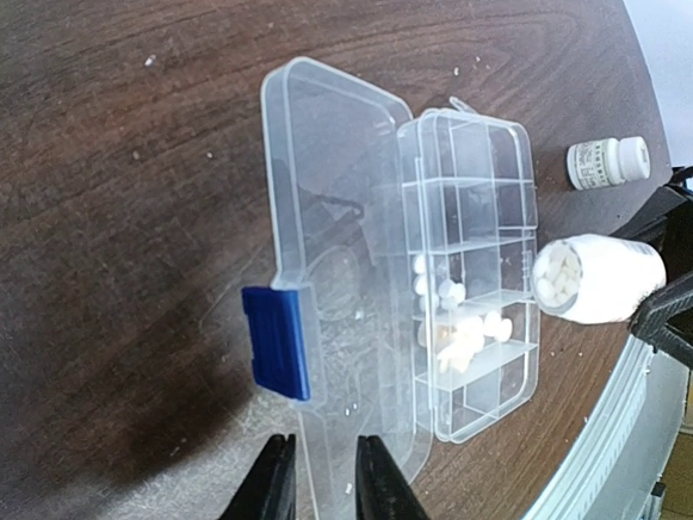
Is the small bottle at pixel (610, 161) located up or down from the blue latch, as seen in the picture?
up
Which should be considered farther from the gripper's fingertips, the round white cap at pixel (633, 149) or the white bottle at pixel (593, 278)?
round white cap
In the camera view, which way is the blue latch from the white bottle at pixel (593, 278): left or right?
left
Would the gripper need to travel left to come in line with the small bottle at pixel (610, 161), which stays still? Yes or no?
no
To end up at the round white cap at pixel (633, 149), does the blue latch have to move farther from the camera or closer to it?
farther
